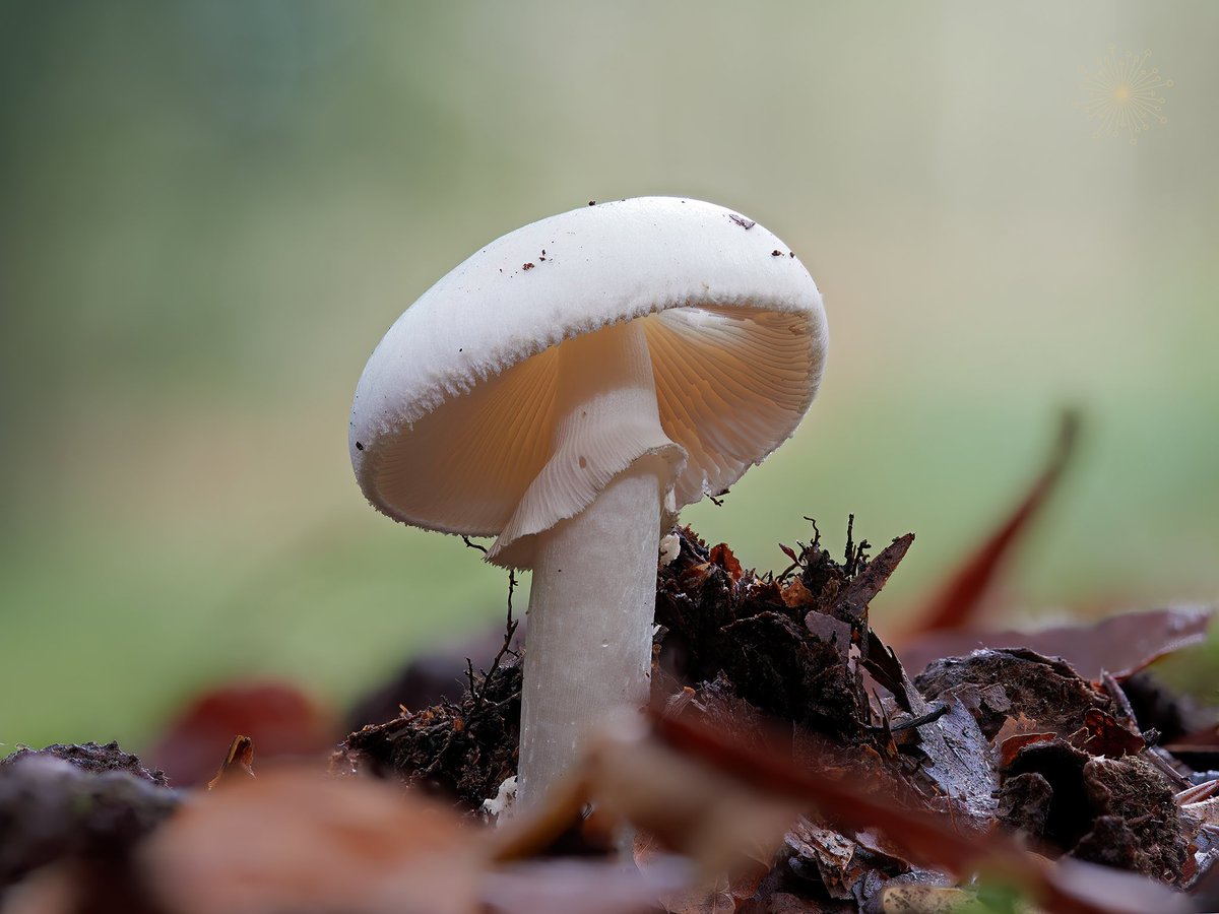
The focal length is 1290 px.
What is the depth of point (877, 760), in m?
0.189
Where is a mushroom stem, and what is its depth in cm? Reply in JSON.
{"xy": [593, 559], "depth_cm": 19.8}
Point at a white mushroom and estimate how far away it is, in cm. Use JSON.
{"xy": [589, 421], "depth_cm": 19.8}
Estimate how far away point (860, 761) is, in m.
0.188
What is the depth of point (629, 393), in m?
0.200
